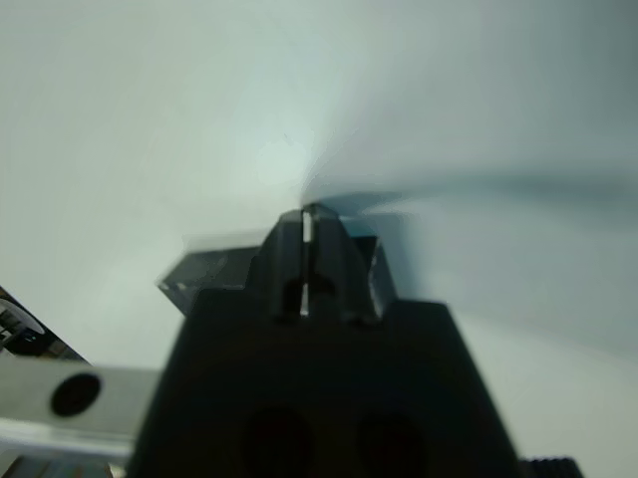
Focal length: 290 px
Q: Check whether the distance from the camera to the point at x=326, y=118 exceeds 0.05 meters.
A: yes
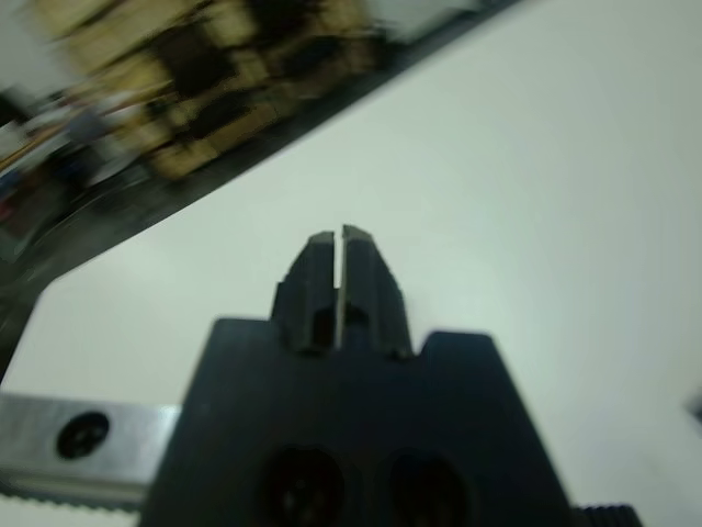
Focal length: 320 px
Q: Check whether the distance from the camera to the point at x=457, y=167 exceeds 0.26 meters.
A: yes
